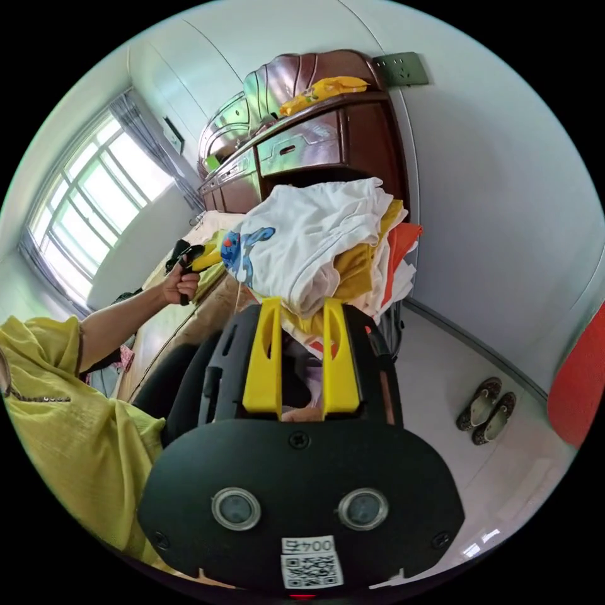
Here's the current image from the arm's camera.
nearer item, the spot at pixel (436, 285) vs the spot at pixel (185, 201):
The spot at pixel (436, 285).
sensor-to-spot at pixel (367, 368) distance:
7 cm.
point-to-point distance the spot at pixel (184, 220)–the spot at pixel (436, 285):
321 cm.
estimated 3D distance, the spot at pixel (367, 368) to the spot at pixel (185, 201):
323 cm.
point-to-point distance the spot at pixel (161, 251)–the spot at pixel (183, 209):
76 cm.
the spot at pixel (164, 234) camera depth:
211 cm.
